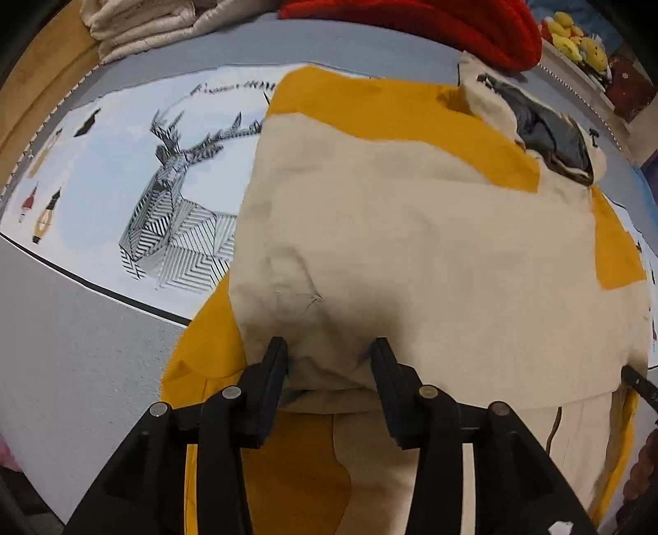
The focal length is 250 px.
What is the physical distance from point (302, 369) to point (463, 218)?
125 millimetres

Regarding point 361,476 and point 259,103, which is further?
point 259,103

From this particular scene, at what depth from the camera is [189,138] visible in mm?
190

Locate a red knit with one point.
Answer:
(432, 24)

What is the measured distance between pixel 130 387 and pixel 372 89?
0.30m

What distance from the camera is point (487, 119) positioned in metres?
0.17

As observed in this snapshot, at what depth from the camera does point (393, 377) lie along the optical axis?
3.31 inches

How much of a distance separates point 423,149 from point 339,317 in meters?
0.13

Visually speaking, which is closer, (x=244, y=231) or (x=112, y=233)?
(x=244, y=231)

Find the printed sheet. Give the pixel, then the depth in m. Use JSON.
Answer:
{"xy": [123, 173], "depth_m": 0.178}

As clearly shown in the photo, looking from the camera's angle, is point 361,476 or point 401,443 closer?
point 401,443

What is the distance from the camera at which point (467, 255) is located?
0.427 ft

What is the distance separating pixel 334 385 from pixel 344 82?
8.61 inches

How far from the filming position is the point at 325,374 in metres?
0.12

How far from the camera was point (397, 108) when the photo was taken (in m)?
0.17

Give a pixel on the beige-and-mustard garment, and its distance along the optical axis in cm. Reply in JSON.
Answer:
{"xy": [411, 230], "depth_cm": 13.1}

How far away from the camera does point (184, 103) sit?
0.21 m

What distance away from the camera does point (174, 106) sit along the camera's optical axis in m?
0.21

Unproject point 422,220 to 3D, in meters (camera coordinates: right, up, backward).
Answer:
(0.053, 0.033, -0.133)

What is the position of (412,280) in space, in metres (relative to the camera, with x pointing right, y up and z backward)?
(0.042, -0.001, -0.121)
